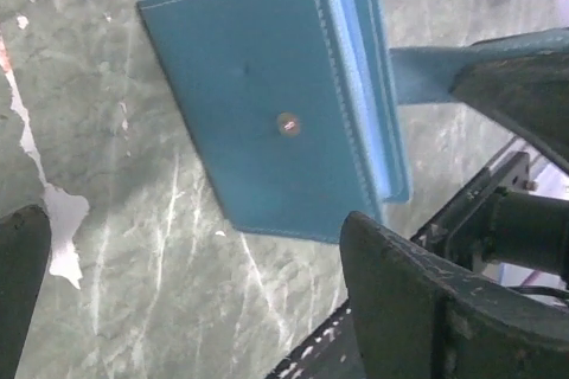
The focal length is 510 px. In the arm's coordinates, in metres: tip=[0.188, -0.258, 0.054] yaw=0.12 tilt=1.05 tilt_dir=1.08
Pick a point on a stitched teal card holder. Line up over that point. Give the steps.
Stitched teal card holder: pixel (281, 94)
Going straight down, the gripper lands at: (101, 194)
Error right in the image: about 0.039 m
Error up in the image: about 0.036 m
Image right, in the arm's axes = (cos(yaw), sin(yaw)) = (cos(0.12), sin(0.12)) = (0.993, 0.120)
Image up, in the arm's axes = (-sin(yaw), cos(yaw)) = (-0.120, 0.993)
Move = error right * image right + error up * image up = 0.039 * (0.993, 0.120) + 0.036 * (-0.120, 0.993) = (0.034, 0.040) m
New position = tip + move = (0.188, -0.258) + (0.034, 0.040) = (0.222, -0.218) m
Length of the move = sqrt(0.034^2 + 0.040^2) = 0.052 m
Lined up before moving (within 0.02 m)? 0.052 >= 0.02, so no
